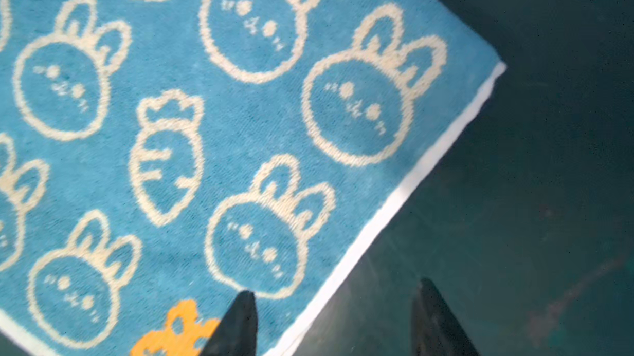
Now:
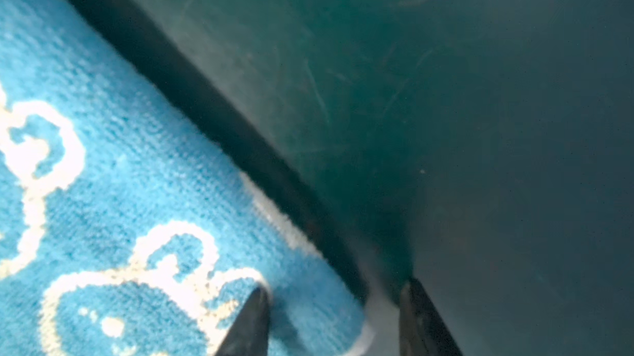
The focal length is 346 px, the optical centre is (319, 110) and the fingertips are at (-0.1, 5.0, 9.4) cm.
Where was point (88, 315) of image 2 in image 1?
[331, 88]
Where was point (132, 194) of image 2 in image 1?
out of view
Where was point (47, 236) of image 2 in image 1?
[308, 37]
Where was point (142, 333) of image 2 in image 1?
[363, 92]
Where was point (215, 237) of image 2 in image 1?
[401, 16]
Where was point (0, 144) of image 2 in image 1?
out of view
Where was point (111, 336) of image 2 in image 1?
[345, 96]
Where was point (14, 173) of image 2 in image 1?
[290, 3]
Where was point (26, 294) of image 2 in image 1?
[295, 81]
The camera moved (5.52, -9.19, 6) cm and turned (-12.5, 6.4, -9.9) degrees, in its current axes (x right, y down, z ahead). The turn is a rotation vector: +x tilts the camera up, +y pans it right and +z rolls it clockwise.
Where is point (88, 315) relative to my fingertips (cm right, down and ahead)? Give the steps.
Match in image 1: (331, 88)
Lens distortion: small
With the camera's turn undone = (331, 88) rotated by (12.5, -6.4, 9.9) degrees = (303, 9)
Parallax in y = 9 − 315 = -306 px
Pixels from centre = 9 − 110 = -101 px
Depth = (focal length × move down − pixels from centre × move ahead) / parallax = (346 × (-9.19) − (-101) × 6) / (-306) = (-3179.74 − (-606)) / (-306) = -2573.74 / (-306) = 8.4 cm
Right of the camera ≈ -5.6 cm
Down from the camera ≈ 4.7 cm
From the fingertips = (right, down, depth) − fingertips = (-5.6, 4.7, 8.4) − (-0.1, 5.0, 9.4) = (-5.5, -0.3, -1.0) cm
Between the fingers? no
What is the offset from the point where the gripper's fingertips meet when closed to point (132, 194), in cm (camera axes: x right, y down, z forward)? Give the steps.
Match in image 1: out of view, so can't triangulate
Depth by eye ≈ 8.2 cm
Right of the camera = (x − centre x) × depth / focal length = (132 − 319) × 8.2 / 346 = -4.4 cm
Down from the camera = (y − centre y) × depth / focal length = (194 − 110) × 8.2 / 346 = 2.0 cm
From the fingertips = (right, down, depth) − fingertips = (-4.4, 2.0, 8.2) − (-0.1, 5.0, 9.4) = (-4.3, -3.0, -1.2) cm
Between the fingers? no
